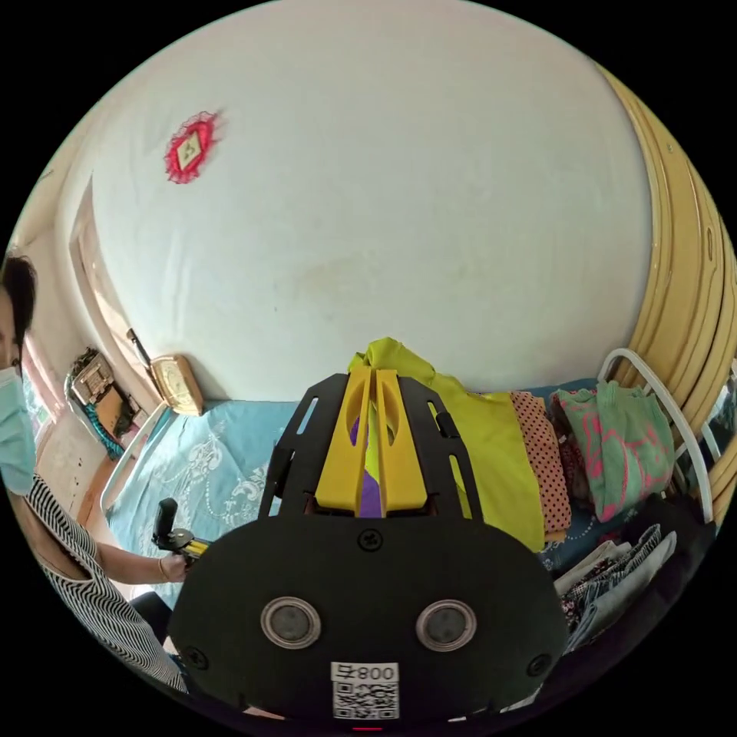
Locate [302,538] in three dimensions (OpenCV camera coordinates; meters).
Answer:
(-0.017, 0.042, 0.044)

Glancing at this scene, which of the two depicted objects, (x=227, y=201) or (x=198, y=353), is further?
(x=198, y=353)

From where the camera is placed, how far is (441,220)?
522 mm

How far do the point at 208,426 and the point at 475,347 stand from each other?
164.0 cm

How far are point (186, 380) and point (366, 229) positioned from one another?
1.44 metres

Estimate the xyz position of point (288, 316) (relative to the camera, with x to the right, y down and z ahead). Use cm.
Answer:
(-33.6, -23.4, 83.0)

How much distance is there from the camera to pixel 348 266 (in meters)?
0.67

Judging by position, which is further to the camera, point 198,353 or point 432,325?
point 198,353

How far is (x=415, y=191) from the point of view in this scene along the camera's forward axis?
0.48 meters

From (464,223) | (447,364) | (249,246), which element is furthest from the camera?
(447,364)

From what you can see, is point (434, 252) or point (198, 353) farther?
point (198, 353)

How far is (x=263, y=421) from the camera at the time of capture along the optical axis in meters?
1.17

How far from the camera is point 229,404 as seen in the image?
1.32m

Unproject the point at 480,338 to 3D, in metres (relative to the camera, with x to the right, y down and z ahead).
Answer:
(0.429, -0.138, 0.768)

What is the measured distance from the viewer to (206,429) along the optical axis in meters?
1.18

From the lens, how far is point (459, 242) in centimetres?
55.4

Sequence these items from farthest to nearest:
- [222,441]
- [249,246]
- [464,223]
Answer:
[222,441] → [249,246] → [464,223]

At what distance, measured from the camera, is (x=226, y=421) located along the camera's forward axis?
1211 millimetres

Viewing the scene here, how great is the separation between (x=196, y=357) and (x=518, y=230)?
1.66 m

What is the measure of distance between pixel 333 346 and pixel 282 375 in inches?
14.04

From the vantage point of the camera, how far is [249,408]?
1260 millimetres

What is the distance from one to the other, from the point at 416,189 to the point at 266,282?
0.62 m

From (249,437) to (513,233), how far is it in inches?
59.49
